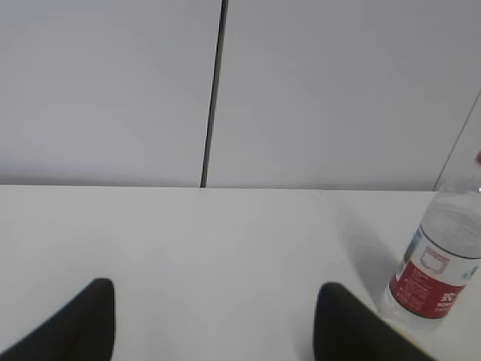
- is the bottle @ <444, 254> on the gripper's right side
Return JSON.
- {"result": true}
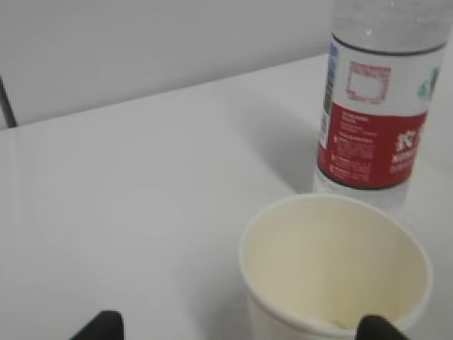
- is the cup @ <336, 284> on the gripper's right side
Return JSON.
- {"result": true}
